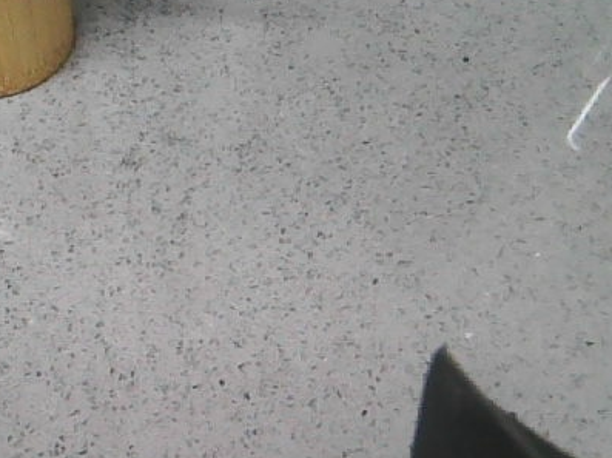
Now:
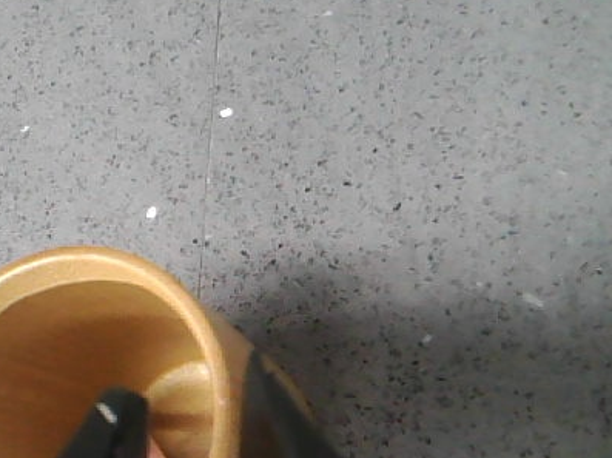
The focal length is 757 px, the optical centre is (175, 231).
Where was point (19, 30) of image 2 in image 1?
out of view
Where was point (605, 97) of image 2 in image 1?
out of view
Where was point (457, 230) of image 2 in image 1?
out of view
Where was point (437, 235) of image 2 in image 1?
out of view
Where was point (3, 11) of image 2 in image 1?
out of view
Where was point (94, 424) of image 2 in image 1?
on the gripper
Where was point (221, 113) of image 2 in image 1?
out of view
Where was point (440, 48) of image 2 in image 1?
out of view
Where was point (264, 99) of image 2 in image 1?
out of view
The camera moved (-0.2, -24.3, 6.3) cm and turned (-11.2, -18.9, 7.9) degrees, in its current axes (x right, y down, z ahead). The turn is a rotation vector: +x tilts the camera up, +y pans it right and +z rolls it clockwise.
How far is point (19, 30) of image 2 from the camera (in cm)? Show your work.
In image 1: out of view, so can't triangulate
Estimated depth ≈ 39.2 cm
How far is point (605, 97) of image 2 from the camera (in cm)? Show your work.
In image 1: out of view, so can't triangulate
Estimated depth ≈ 28.3 cm
